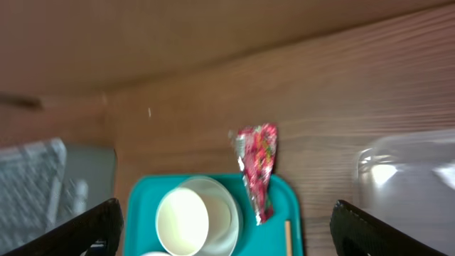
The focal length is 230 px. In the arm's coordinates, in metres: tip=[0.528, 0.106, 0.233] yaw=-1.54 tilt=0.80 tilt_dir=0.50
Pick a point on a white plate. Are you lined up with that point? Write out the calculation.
White plate: at (201, 184)
Where the gripper would land if lowered straight down: (303, 197)
Offset right in the image ≈ -0.126 m
Offset up in the image ≈ 0.017 m
Image right, in the arm's axes = (cos(yaw), sin(yaw)) = (cos(-1.54), sin(-1.54)) = (0.031, -1.000)
Image up, in the arm's axes = (-sin(yaw), cos(yaw)) = (1.000, 0.031)
Move = offset right × image right + offset up × image up = -0.126 × (0.031, -1.000) + 0.017 × (1.000, 0.031) = (0.013, 0.127) m
Goal = tip + move = (0.528, 0.106) + (0.013, 0.127) = (0.541, 0.233) m
Length of the move = √(0.013² + 0.127²) = 0.128 m
Lined up (within 0.02 m)? 0.128 ≥ 0.02, so no
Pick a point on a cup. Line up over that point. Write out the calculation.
Cup: at (193, 214)
Where the gripper would land if lowered straight down: (303, 197)
Offset right in the image ≈ -0.113 m
Offset up in the image ≈ -0.019 m
Image right, in the arm's axes = (cos(yaw), sin(yaw)) = (cos(-1.54), sin(-1.54)) = (0.031, -1.000)
Image up, in the arm's axes = (-sin(yaw), cos(yaw)) = (1.000, 0.031)
Move = offset right × image right + offset up × image up = -0.113 × (0.031, -1.000) + (-0.019) × (1.000, 0.031) = (-0.023, 0.112) m
Goal = tip + move = (0.528, 0.106) + (-0.023, 0.112) = (0.505, 0.218) m
Length of the move = √((-0.023)² + 0.112²) = 0.114 m
Lined up before the move (within 0.02 m)? 0.114 ≥ 0.02, so no
